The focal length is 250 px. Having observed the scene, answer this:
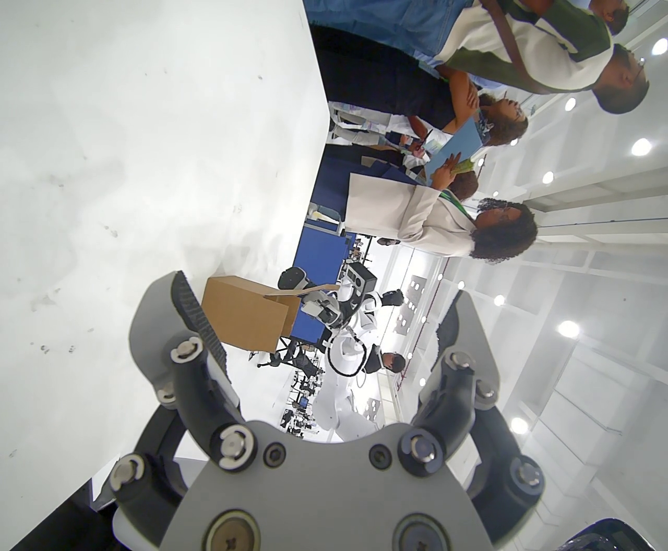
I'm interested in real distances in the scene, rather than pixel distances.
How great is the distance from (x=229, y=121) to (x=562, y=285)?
5.455m

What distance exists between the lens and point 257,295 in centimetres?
33.0

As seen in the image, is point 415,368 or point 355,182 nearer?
point 355,182

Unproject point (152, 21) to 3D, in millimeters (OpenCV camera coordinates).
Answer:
(-119, -179, 152)

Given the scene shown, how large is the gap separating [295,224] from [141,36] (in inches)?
20.50

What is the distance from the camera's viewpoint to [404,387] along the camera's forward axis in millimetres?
6266

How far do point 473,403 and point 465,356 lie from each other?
0.054 feet

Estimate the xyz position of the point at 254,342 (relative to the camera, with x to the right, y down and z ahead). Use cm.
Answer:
(-9.6, 8.2, 33.9)

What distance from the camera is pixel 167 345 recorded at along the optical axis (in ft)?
0.250

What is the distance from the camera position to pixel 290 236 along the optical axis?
653mm

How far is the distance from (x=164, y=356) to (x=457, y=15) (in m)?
1.290

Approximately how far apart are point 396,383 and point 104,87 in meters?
7.024

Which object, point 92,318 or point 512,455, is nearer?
point 512,455

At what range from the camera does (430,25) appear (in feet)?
2.735

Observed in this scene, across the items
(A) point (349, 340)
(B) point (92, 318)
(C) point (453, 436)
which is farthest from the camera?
(A) point (349, 340)

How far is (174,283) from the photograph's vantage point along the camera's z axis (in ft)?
0.299

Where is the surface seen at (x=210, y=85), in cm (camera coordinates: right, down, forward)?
(-11.0, -18.8, 22.9)

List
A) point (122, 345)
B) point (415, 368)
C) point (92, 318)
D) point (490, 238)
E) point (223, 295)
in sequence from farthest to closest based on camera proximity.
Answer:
1. point (415, 368)
2. point (490, 238)
3. point (223, 295)
4. point (122, 345)
5. point (92, 318)

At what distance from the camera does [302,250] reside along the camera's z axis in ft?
4.303

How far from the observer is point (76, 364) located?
17.9 centimetres

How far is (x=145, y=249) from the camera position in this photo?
8.49 inches

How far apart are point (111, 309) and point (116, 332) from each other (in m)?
0.025

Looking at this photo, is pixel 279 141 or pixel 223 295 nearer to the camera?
pixel 223 295
